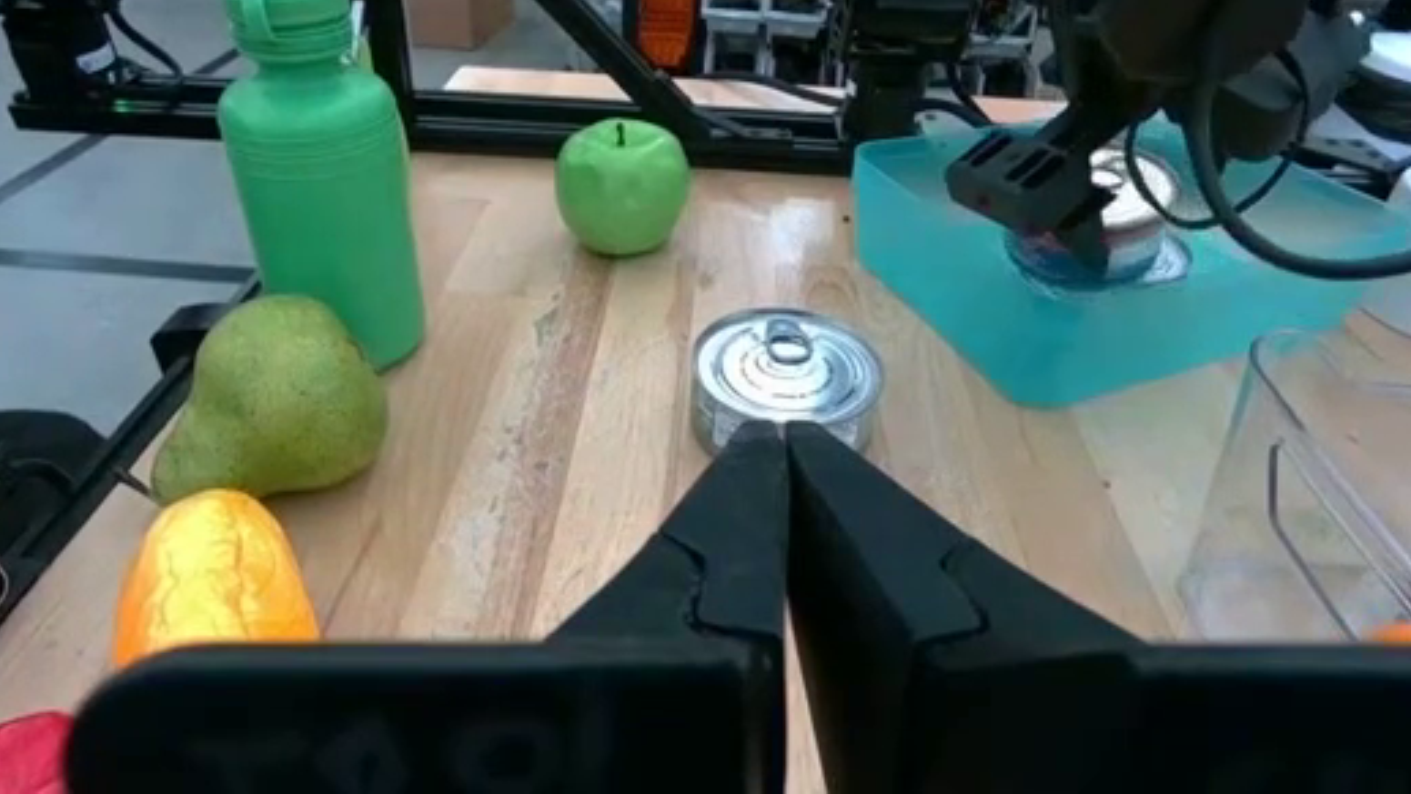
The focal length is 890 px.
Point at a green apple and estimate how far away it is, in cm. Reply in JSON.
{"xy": [620, 156], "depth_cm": 49.8}
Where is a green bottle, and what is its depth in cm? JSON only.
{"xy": [312, 129], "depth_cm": 36.1}
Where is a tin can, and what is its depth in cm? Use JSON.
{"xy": [784, 369], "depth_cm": 39.3}
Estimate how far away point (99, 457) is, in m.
0.371
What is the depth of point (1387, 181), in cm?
62.8
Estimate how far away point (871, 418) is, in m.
0.389
